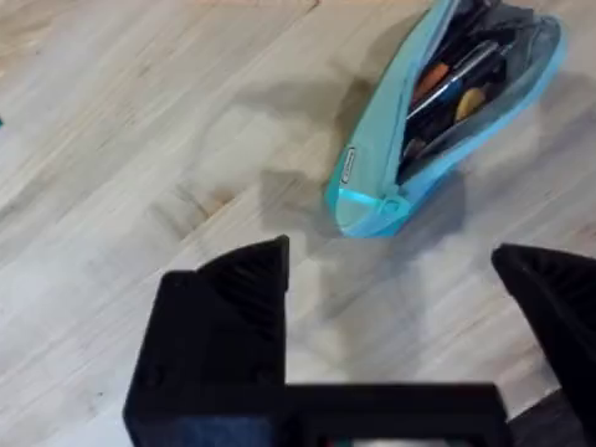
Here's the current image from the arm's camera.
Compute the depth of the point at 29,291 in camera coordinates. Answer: About 46.5 centimetres
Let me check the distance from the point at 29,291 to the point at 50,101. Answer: About 19.5 centimetres
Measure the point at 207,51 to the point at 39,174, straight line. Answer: About 20.9 centimetres
